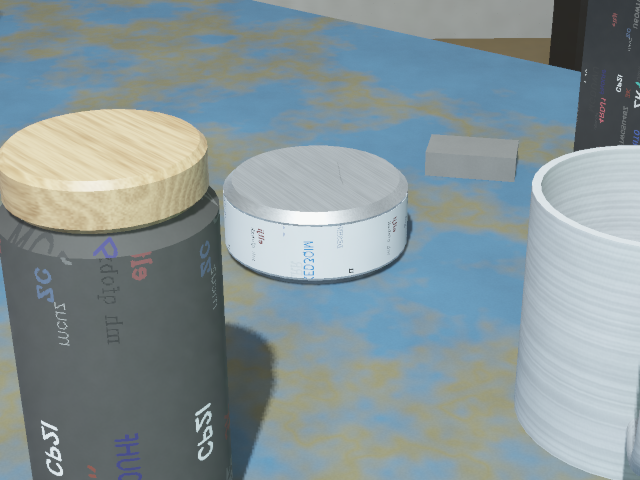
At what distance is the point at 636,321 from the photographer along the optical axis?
14.03 inches

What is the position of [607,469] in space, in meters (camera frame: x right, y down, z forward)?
(0.096, 0.077, 0.383)

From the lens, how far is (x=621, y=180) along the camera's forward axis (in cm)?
42.1

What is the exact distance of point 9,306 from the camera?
324 millimetres

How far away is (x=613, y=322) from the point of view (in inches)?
14.18

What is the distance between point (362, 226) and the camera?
19.52 inches

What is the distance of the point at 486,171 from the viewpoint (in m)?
0.607

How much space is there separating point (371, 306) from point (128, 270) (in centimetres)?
20.2

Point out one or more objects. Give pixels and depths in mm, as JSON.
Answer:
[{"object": "block", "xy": [471, 158], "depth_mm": 605}]

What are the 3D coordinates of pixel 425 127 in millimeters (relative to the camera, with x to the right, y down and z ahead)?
(62, -67, 679)

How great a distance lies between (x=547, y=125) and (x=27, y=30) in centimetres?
41.1

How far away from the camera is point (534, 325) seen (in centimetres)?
39.0

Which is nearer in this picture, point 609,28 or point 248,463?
point 248,463

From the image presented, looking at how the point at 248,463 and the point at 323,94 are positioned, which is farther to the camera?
the point at 323,94

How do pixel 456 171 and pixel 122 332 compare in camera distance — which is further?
pixel 456 171

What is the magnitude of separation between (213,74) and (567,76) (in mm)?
236

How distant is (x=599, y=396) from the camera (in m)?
0.373

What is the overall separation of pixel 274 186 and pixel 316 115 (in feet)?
0.625
